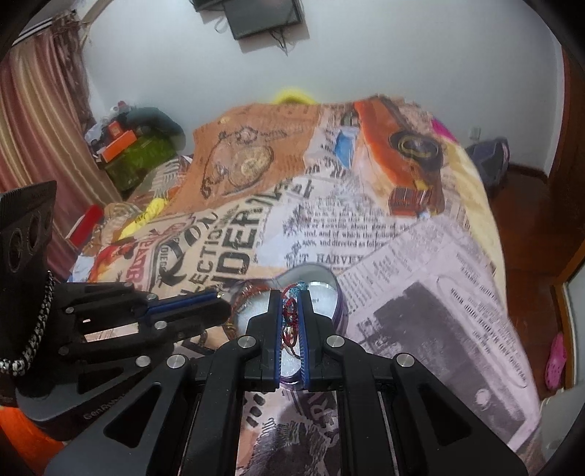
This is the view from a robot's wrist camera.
* **the point at x=449, y=243 vs the point at x=154, y=179 farther:** The point at x=154, y=179.
* **viewer distance to the point at x=270, y=79:** 1.088 metres.
* **distance from camera to the point at x=252, y=281:** 0.193 metres.
* **the point at x=193, y=203 depth from viewpoint:** 0.535 metres.
* **camera-to-point at x=165, y=92 distance:** 1.207 metres.
* **distance from the point at x=252, y=281 to the point at x=237, y=229:** 0.098 metres.
* **the point at x=154, y=179 / the point at x=449, y=243 distance:** 1.222 metres.
* **the point at x=237, y=229 depth value:** 0.273 metres.
